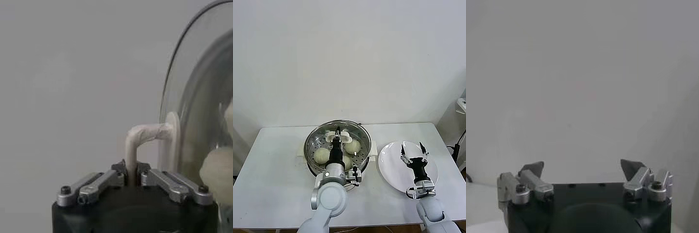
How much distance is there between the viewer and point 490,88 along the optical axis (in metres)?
0.50

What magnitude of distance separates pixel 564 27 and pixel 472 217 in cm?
44.4

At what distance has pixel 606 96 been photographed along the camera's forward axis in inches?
20.29

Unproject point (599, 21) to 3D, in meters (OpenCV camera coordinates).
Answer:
(0.041, -0.232, 0.515)

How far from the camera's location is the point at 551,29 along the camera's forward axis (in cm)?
50.6

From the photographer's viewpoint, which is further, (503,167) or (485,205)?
(503,167)

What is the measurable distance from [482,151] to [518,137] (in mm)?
91

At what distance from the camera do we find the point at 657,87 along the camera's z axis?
52.7 centimetres

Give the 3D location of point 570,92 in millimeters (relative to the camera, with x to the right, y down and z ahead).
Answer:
(-30, -57, 509)

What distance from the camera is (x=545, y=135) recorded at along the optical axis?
504mm

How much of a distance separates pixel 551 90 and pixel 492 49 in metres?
0.17

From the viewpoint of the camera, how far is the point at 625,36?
52.0 cm

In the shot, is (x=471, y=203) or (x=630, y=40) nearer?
(x=471, y=203)

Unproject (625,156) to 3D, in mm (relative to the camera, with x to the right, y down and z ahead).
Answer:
(106, 98, 518)

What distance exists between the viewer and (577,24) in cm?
51.1

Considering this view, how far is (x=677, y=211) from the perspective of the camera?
52.6cm

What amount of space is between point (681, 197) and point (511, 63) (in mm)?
537

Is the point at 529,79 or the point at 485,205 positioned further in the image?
the point at 529,79

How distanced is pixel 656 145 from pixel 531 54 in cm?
37.9

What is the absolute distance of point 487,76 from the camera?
1.624 feet

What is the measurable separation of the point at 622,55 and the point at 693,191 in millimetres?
387
